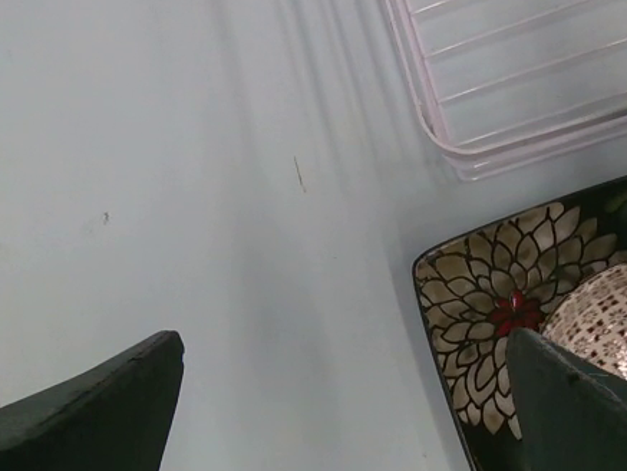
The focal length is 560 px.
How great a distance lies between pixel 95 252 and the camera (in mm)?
391

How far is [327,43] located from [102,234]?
198 mm

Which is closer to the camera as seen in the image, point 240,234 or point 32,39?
point 240,234

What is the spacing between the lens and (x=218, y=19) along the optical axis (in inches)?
15.60

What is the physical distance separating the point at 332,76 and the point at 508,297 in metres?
0.178

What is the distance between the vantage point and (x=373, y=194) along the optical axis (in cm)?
35.0

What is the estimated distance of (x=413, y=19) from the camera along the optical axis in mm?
361

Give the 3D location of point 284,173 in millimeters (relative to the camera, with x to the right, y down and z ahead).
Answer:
(-19, -40, 367)

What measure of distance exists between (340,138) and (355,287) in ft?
0.312

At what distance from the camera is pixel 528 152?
0.331 meters

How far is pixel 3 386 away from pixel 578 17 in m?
0.445

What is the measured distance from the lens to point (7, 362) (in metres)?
0.394

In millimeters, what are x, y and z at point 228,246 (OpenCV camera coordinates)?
(-55, 7, 368)

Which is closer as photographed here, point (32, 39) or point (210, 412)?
point (210, 412)

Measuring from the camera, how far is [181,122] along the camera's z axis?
39.1 centimetres

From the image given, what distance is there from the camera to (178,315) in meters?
0.368

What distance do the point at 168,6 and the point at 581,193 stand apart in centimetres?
30.1

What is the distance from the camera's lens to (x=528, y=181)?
32.8 cm

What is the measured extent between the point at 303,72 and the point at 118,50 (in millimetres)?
138

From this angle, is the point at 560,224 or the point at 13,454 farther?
the point at 560,224

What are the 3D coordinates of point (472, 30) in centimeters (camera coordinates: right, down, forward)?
(9.8, -12.6, 35.1)

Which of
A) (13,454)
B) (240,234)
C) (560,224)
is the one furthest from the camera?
(240,234)

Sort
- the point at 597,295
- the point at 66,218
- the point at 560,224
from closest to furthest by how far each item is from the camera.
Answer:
1. the point at 597,295
2. the point at 560,224
3. the point at 66,218
